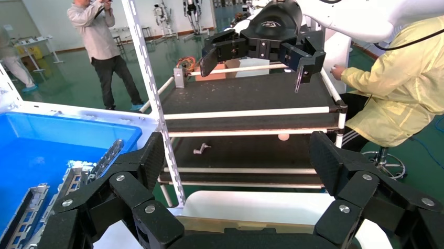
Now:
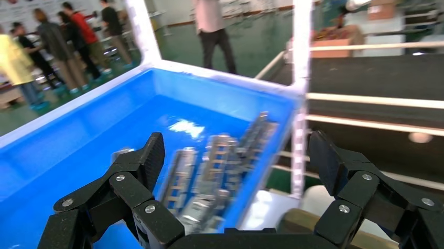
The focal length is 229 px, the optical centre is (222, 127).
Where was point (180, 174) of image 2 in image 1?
[31, 210]
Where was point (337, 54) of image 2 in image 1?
[217, 76]
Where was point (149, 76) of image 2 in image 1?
[3, 120]
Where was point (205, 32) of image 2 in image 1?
[98, 59]
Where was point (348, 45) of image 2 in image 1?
[224, 69]
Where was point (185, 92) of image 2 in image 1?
[46, 131]
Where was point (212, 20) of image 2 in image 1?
[103, 48]
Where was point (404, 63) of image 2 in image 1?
[267, 80]
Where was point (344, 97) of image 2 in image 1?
[217, 114]
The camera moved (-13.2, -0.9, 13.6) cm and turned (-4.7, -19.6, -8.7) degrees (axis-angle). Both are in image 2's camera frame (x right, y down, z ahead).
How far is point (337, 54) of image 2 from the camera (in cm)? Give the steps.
Match in image 1: (217, 76)
Lens distortion: small
With the camera's turn undone = (217, 76) rotated by (4.7, 19.6, 8.7) degrees = (309, 58)
Parallax in x = 309 − 337 = -28 px
Pixels from centre = 309 − 222 = 87 px
Depth = (focal length × move right − pixels from centre × move ahead) / parallax = (229 × (-13.2) − 87 × 13.6) / (-28) = (-3022.8 − 1183.2) / (-28) = -4206 / (-28) = 150.2 cm
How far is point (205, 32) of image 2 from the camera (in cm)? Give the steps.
Match in image 1: (98, 59)
Lens distortion: small
With the camera's turn undone = (98, 59) rotated by (4.7, 19.6, 8.7) degrees = (196, 35)
Parallax in x = 196 − 205 = -9 px, too small to triangulate
Estimated depth ≈ 284.8 cm
